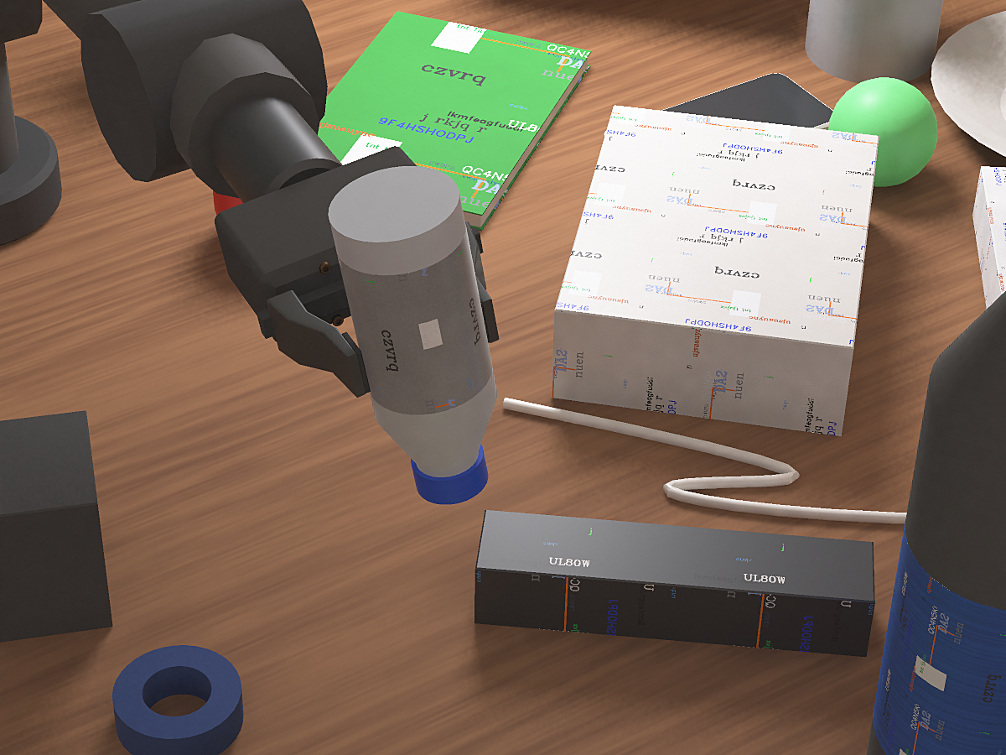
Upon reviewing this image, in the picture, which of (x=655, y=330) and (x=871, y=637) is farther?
(x=655, y=330)

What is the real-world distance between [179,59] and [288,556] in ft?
0.88

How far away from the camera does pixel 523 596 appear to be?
113.4cm

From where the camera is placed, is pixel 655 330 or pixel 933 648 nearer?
pixel 933 648

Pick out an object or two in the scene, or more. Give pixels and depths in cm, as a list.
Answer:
- box [675, 583]: 112.0 cm
- book [453, 103]: 149.9 cm

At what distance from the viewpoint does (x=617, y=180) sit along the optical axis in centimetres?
134.6

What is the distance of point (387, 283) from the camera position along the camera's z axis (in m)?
0.87

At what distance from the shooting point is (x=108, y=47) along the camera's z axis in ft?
3.55

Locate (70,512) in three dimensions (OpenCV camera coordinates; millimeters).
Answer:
(-202, 63, 1093)

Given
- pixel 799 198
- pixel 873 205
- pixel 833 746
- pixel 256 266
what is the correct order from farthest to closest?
pixel 873 205
pixel 799 198
pixel 833 746
pixel 256 266

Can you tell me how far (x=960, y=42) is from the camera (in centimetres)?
155.5

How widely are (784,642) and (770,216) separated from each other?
0.29 meters

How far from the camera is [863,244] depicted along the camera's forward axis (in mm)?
1301

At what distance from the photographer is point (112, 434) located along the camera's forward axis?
1.26 metres

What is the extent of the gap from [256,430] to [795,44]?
529mm

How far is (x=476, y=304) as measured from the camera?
897 mm

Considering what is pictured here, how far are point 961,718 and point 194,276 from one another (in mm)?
573

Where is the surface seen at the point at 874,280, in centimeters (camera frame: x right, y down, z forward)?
(21.9, -5.7, 137.8)
